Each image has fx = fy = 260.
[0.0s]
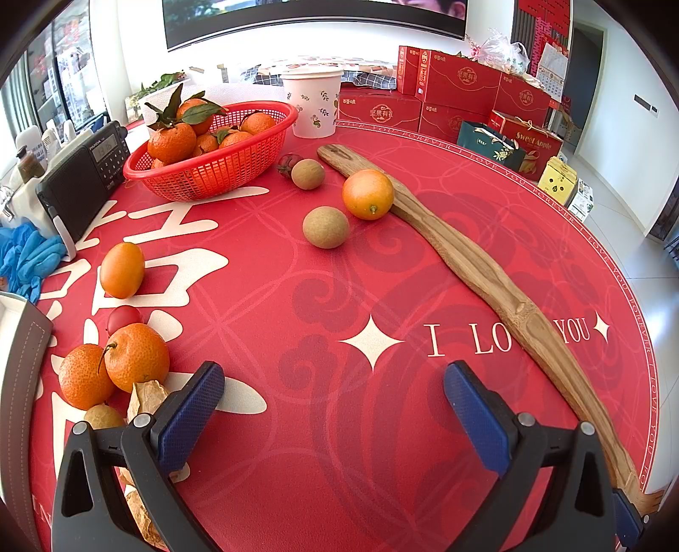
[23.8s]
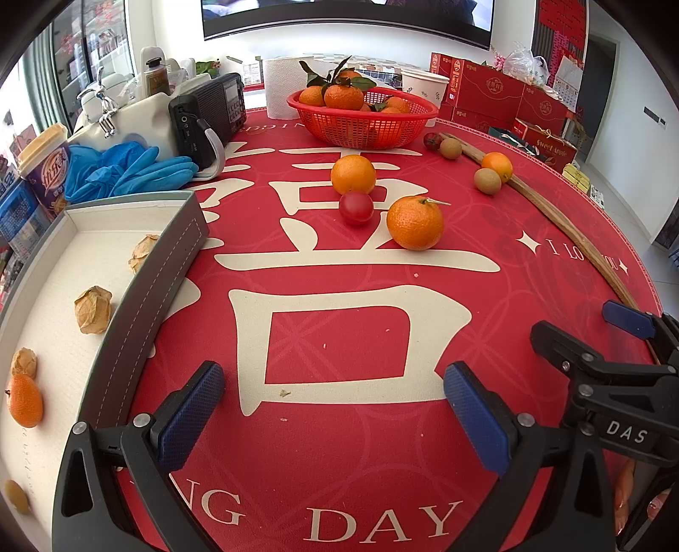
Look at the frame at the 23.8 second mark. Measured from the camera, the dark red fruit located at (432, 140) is 24.1 cm away.
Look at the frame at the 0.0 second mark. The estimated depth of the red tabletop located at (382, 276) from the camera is 14.6 cm.
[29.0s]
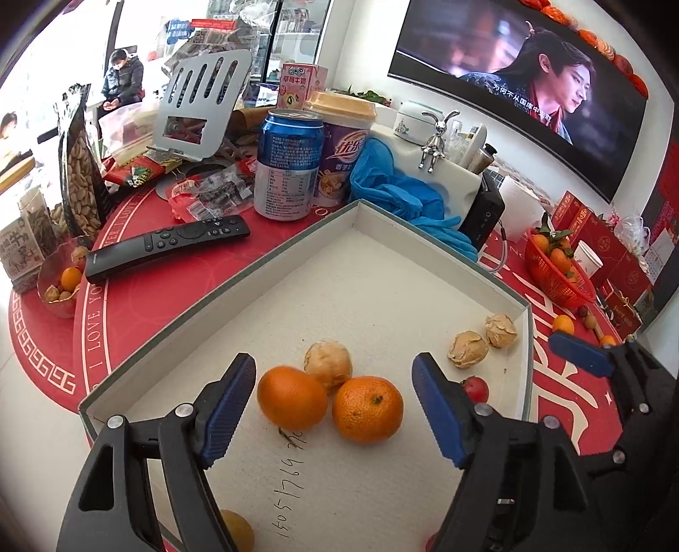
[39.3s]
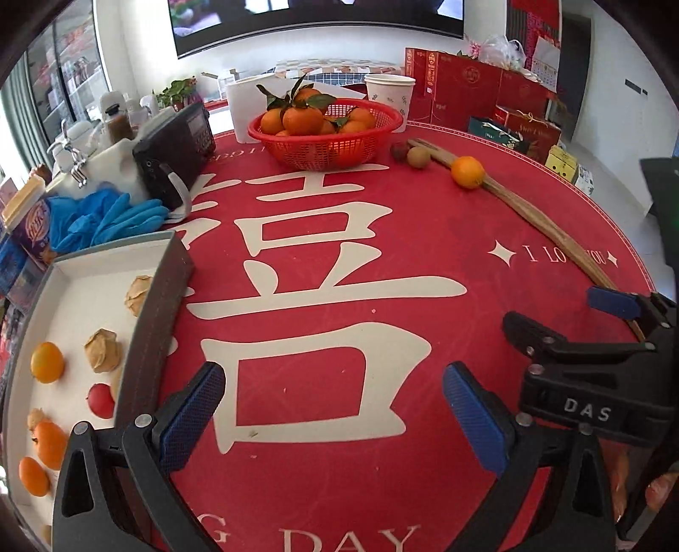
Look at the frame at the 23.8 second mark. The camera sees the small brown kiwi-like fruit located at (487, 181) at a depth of 19.0 cm.
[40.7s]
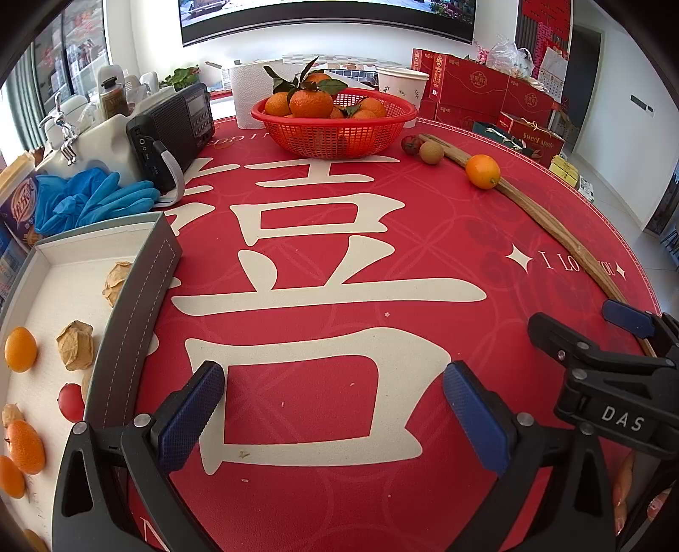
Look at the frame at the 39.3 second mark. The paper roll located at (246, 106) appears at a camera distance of 28.1 cm.
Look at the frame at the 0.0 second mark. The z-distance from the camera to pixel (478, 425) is 7.3 cm.
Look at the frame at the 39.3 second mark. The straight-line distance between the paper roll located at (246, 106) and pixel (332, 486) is 40.8 cm.
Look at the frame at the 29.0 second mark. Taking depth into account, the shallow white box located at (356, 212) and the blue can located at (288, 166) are 8.6 cm apart.
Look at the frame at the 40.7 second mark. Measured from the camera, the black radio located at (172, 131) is 18.7 cm away.
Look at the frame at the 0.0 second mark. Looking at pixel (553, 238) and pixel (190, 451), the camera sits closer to pixel (190, 451).
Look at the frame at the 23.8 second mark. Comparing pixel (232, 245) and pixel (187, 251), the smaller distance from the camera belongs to pixel (187, 251).
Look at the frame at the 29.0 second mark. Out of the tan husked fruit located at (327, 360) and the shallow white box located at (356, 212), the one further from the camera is the shallow white box.
